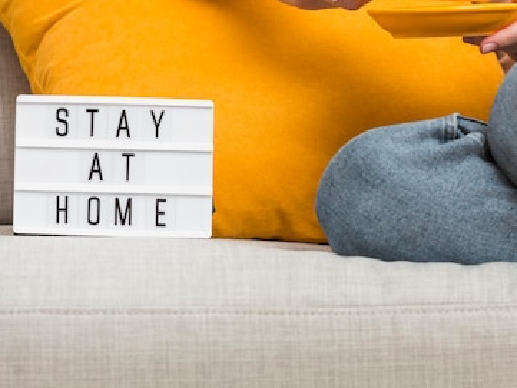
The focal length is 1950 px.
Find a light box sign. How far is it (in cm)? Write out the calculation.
Pixel: (113, 166)
Endpoints: (15, 163), (212, 169)
Size in pixels = sqrt((212 - 15)^2 + (169 - 163)^2) = 197 px
Physical size: about 18.0 cm
Distance = focal length * physical size / size in pixels = 1950 * 18.0 / 197 = 178.2 cm
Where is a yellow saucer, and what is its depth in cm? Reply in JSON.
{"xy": [448, 19], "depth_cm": 169.7}
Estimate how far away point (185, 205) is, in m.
1.784
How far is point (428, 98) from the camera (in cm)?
193.8
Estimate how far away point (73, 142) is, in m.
1.767
